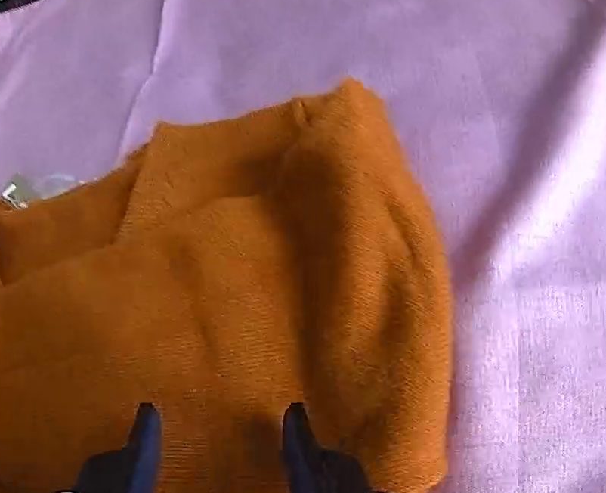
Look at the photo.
Question: What distance separates the pink sheet at (597, 163) from the camera?
Answer: The pink sheet at (597, 163) sits about 14.4 centimetres away.

Question: Could you estimate how far the point at (44, 82) is from the camera?
Answer: 32.7 centimetres.

Question: distance from camera to the point at (75, 27)?
Answer: 34.0 centimetres from the camera.

Question: Is the distance from the camera to the point at (357, 483) smaller than the distance from the camera to the point at (423, 184)? Reply YES or NO.
Answer: YES.

Question: What depth would a depth sensor at the camera report for the point at (533, 100)?
Answer: 16.7 centimetres or so.

